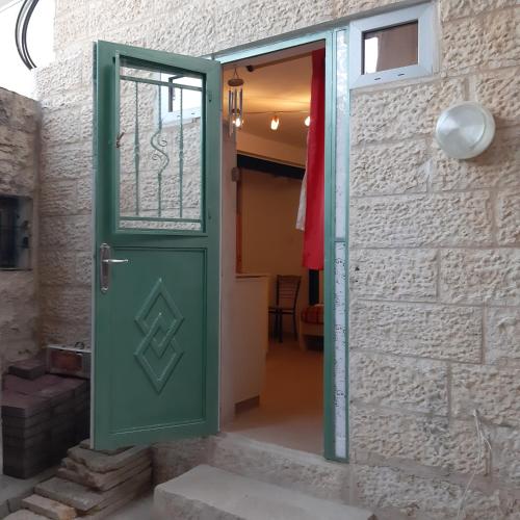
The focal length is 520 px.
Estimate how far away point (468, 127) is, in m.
2.092
